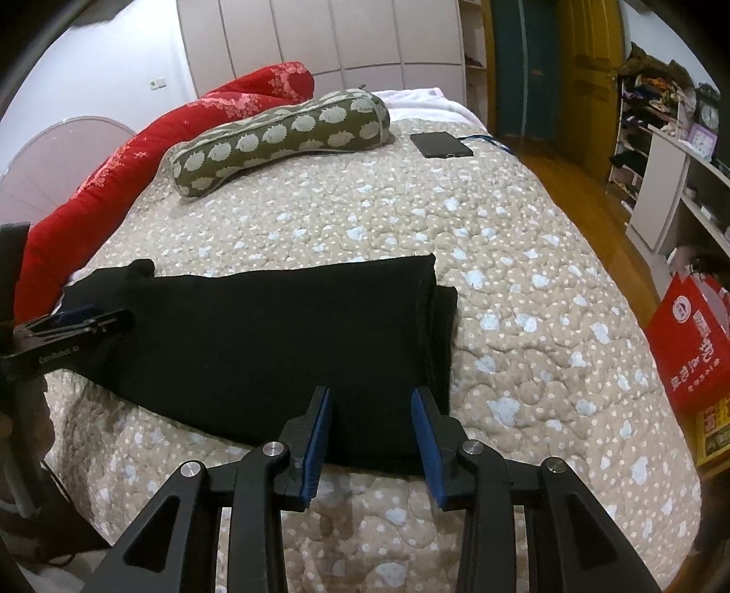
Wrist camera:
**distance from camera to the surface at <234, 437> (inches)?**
5.1 inches

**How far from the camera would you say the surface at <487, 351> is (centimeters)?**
15.0 centimeters

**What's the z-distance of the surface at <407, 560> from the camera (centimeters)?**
8.9 centimeters

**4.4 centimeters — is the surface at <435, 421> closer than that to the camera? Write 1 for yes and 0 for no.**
0

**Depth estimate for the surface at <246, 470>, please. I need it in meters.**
0.066 meters

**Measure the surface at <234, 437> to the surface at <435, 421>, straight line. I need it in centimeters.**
10.5 centimeters

